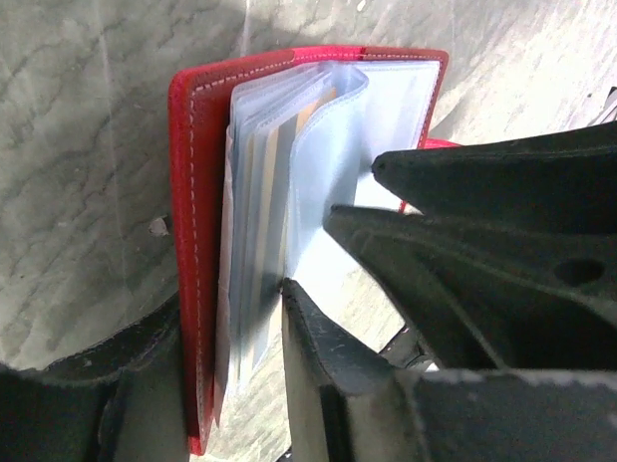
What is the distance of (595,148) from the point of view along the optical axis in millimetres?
131

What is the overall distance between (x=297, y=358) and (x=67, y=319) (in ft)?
0.24

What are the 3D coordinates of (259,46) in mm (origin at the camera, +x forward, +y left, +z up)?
(122, 14, 53)

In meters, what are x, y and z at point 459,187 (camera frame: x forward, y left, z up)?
(0.160, -0.053, 0.015)

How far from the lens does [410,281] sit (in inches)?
5.54

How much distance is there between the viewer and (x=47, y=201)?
96 mm

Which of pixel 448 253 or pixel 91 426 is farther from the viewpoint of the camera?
pixel 448 253

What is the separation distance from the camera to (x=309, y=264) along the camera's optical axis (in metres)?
0.17

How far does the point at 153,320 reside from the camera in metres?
0.10

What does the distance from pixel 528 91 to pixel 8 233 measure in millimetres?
313

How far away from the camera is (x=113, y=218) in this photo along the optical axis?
11.1cm

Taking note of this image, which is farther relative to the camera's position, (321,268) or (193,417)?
(321,268)

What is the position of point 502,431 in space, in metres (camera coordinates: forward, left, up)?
(0.033, -0.014, -0.015)

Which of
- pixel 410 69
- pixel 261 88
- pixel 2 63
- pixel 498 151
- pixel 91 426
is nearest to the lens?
pixel 91 426

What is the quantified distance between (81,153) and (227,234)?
0.04 m

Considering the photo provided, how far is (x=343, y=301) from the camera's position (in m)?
0.24

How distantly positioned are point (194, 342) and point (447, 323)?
0.08 metres

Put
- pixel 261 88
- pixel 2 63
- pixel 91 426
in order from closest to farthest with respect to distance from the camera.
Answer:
pixel 91 426
pixel 2 63
pixel 261 88

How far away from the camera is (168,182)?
12.0 cm

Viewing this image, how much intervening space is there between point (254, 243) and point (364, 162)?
0.260ft

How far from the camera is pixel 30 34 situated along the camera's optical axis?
0.08 m

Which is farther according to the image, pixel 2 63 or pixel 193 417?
pixel 193 417

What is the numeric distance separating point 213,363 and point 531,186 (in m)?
0.11
